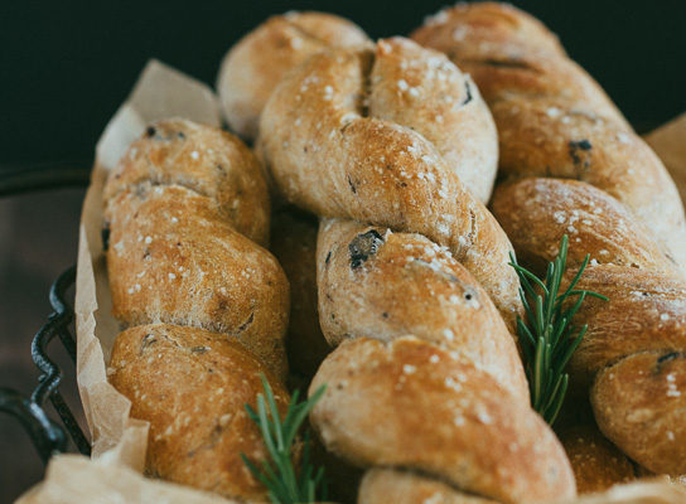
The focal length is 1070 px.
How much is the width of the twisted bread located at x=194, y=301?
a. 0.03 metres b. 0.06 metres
b.
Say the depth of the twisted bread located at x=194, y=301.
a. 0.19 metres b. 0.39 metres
b.
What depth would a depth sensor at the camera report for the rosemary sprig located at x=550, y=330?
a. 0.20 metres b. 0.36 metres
b.
